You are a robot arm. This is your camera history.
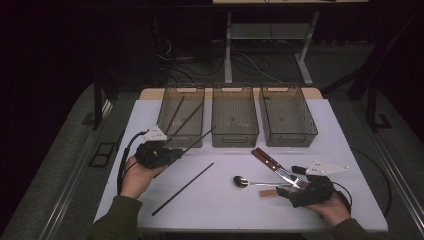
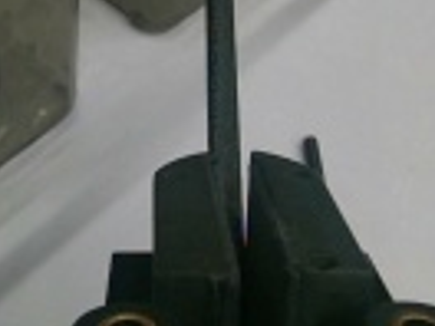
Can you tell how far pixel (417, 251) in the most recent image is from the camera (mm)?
220 millimeters
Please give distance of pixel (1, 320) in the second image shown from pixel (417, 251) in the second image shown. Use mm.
123 millimeters
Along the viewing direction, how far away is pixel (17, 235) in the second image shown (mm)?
200 millimeters
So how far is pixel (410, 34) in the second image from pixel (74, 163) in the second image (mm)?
135 millimeters
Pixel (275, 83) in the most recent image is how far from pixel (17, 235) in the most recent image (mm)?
101 millimeters
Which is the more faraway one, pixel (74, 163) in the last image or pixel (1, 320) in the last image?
pixel (74, 163) in the last image
